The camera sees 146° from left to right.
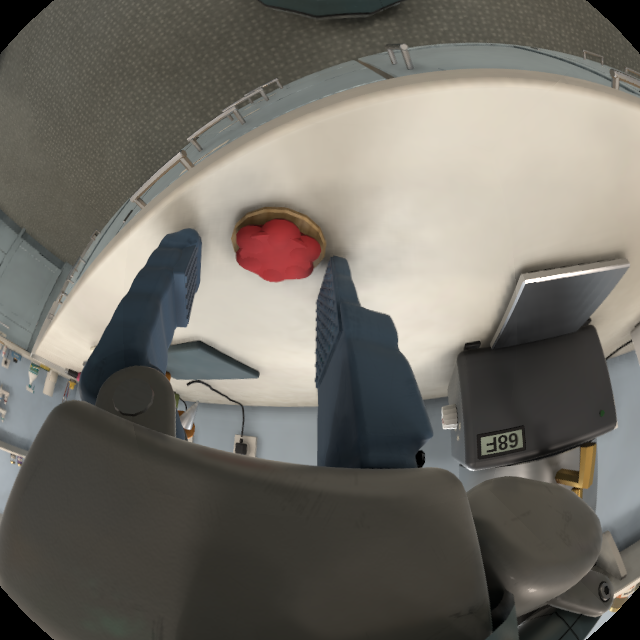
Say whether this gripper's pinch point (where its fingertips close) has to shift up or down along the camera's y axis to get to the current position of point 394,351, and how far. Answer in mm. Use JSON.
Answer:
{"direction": "down", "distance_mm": 33}

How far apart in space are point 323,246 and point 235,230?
0.152 feet

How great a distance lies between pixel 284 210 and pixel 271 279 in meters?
0.044

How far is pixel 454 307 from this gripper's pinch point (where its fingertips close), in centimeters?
11.1

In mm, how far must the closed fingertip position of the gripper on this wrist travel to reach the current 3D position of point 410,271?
55

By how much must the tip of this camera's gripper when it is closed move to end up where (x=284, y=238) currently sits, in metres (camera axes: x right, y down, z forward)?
(-0.017, -0.014, -0.032)

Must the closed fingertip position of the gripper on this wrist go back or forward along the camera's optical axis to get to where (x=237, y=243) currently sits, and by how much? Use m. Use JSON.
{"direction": "back", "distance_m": 0.026}

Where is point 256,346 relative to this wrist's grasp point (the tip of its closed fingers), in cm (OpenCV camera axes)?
(-7.0, 5.2, 12.3)

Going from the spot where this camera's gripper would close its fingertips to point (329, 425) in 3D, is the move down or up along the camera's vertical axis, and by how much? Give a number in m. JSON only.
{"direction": "down", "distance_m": 0.055}

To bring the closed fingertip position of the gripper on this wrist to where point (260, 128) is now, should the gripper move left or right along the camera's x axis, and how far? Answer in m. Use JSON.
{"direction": "left", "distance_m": 0.028}

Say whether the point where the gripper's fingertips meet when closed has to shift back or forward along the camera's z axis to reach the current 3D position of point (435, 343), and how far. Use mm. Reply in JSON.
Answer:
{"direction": "forward", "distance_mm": 97}

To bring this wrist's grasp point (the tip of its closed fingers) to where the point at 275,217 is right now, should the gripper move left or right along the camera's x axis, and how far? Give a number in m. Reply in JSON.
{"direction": "left", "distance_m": 0.022}

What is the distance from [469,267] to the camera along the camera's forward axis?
0.446ft

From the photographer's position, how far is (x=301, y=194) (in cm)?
10.2

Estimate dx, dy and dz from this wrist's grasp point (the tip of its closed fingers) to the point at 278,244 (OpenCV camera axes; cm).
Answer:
(-2.1, -1.2, -2.9)

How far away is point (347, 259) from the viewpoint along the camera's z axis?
14.0cm

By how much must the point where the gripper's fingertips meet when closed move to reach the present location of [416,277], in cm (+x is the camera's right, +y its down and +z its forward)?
(6.0, -0.4, 0.7)

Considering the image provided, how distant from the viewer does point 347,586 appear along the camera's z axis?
0.019 m

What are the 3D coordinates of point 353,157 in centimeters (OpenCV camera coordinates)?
(1.3, -6.5, 8.5)

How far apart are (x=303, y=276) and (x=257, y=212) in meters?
0.044
